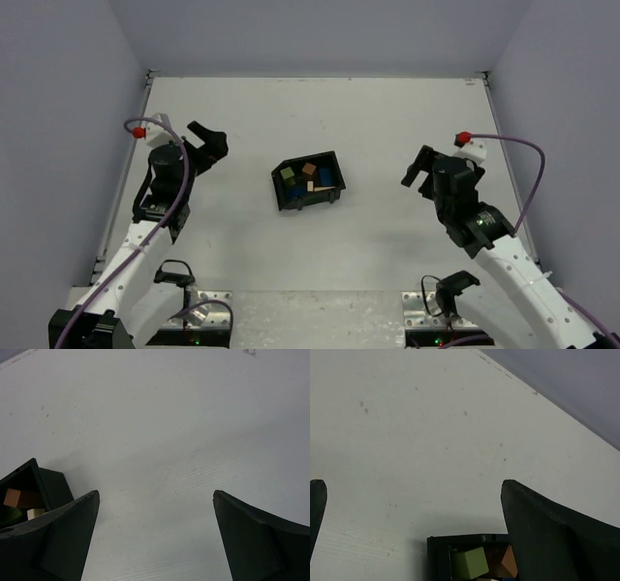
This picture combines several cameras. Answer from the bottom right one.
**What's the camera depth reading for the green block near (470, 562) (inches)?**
13.0

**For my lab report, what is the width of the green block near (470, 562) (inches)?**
1.6

